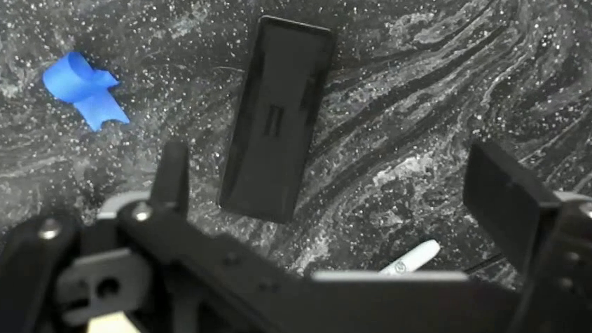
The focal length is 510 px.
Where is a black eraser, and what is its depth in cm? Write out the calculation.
Location: (292, 52)
Edge pixels: (252, 216), (299, 22)
Apparent size = √((299 − 252)² + (216 − 22)²) = 200 px
True size ≈ 13.1 cm
Depth = focal length × true size / apparent size = 510 × 13.1 / 200 = 33.4 cm
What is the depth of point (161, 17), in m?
0.329
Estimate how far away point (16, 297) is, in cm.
8.8
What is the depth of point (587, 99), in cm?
32.2
